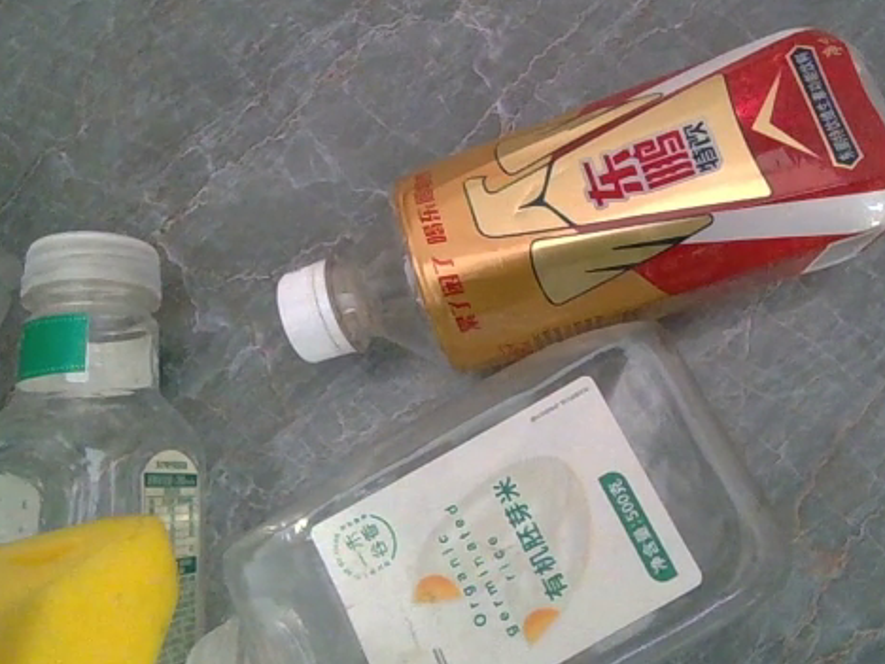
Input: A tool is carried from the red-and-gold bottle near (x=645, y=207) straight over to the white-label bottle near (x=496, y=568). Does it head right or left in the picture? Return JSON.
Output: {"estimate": "left"}
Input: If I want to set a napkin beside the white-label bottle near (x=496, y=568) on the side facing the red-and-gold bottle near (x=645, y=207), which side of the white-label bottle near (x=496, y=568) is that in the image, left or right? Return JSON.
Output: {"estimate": "right"}
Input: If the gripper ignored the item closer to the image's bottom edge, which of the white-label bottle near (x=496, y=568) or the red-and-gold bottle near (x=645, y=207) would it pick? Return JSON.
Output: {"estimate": "the red-and-gold bottle"}
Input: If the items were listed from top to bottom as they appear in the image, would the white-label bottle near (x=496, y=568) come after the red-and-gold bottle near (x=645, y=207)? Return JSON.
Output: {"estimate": "yes"}
